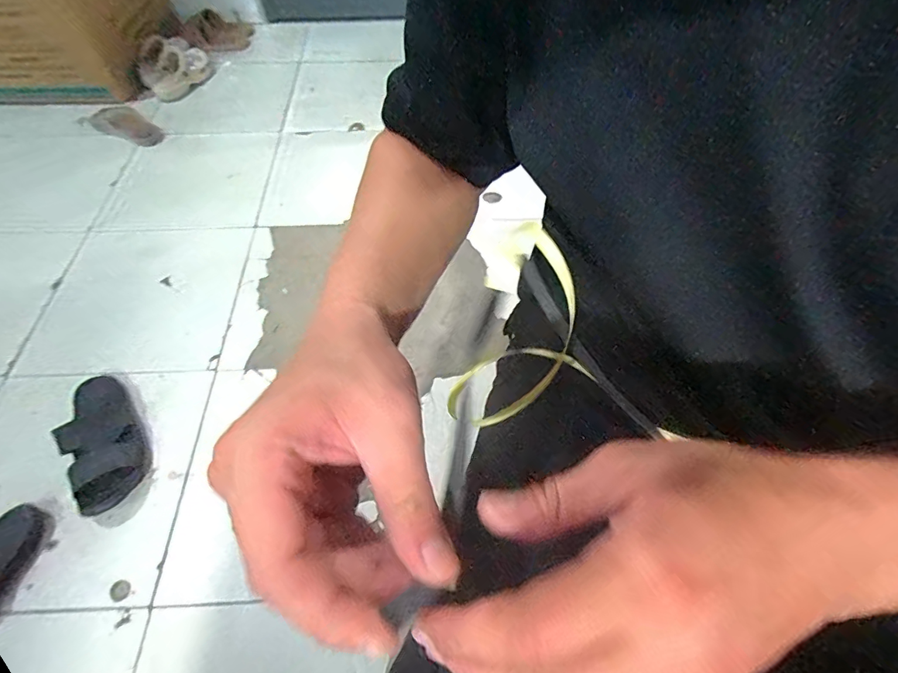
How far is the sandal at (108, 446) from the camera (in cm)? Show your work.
Edges: (82, 382), (123, 502)
Real size ~ 21.6 cm
Size in the image = sqrt((123 - 82)**2 + (502 - 382)**2) = 127 px
Focal length ~ 450 px
Distance from the camera = focal length * real size / size in the image = 450 * 21.6 / 127 = 76.5 cm
